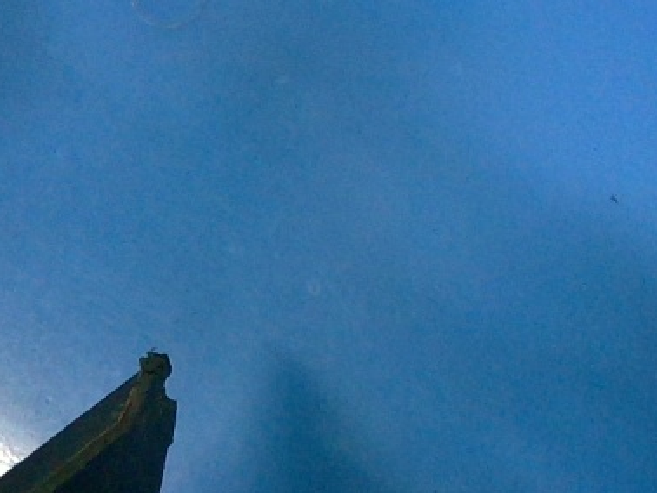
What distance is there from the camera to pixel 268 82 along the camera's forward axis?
14.5 cm

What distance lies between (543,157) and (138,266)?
83 millimetres

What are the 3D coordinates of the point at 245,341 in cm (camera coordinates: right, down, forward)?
(-1.5, 1.8, 13.1)

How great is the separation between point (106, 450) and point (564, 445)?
8.1 centimetres

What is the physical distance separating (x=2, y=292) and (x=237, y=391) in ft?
0.155

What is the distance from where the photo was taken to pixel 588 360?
0.129 m

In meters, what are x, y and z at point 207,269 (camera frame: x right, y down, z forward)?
(-0.022, 0.005, 0.134)

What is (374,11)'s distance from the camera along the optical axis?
0.492 ft

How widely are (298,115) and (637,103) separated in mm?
72

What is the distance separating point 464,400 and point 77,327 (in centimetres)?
7.2

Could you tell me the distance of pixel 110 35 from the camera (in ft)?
0.488

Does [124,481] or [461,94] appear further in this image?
[461,94]

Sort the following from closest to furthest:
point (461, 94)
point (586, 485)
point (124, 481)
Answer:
point (124, 481) → point (586, 485) → point (461, 94)

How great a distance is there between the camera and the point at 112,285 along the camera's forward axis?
0.439 ft

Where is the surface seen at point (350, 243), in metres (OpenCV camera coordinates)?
(0.004, 0.000, 0.136)

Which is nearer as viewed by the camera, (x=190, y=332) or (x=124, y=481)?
(x=124, y=481)

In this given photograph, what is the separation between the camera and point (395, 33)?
0.487ft

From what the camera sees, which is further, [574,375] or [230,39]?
[230,39]

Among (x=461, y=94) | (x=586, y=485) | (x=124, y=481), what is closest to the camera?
(x=124, y=481)

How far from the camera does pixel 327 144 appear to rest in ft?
0.463

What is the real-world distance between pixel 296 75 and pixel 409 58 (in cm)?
2.4

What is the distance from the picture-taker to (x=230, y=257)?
5.31 inches

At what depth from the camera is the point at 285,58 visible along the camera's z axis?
14.7 centimetres
